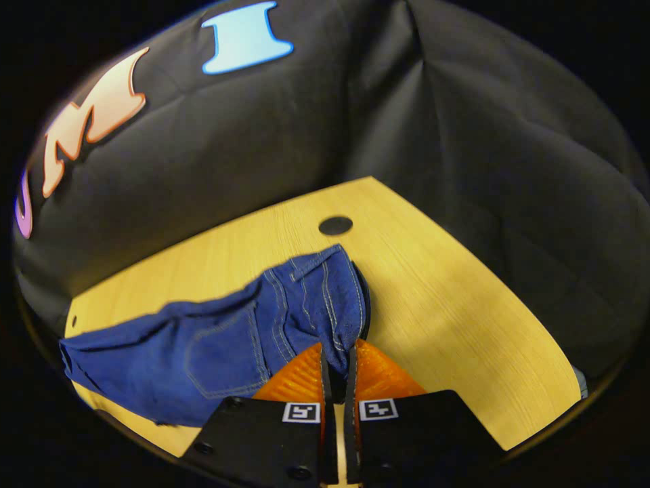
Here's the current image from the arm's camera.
Say the depth of the spot at (361, 228). In inches, please.
12.6

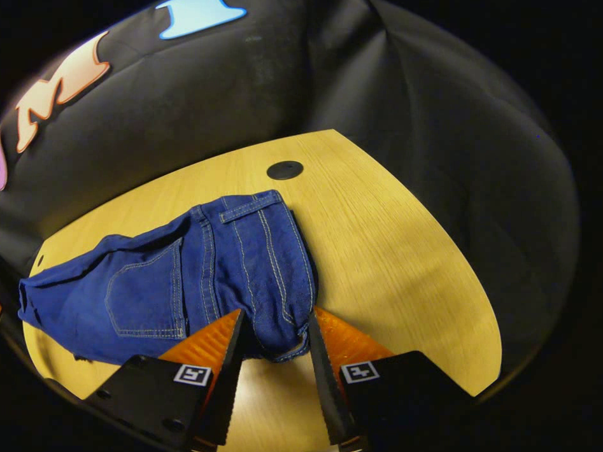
Say the depth of the spot at (233, 201). In inches, please.
7.3

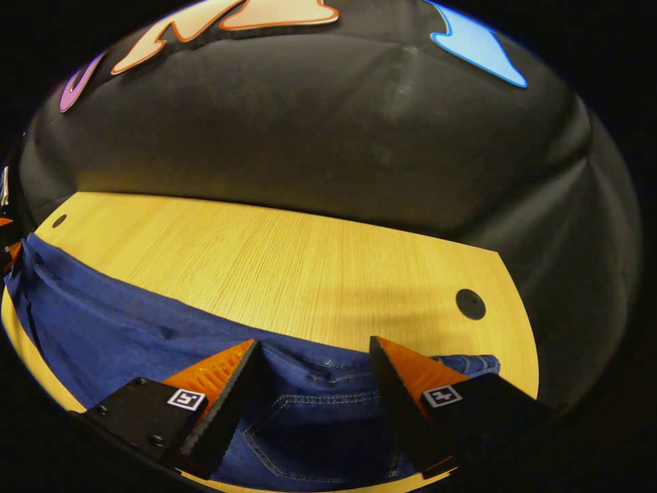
Say the depth of the spot at (302, 383). In inches, please.
5.3

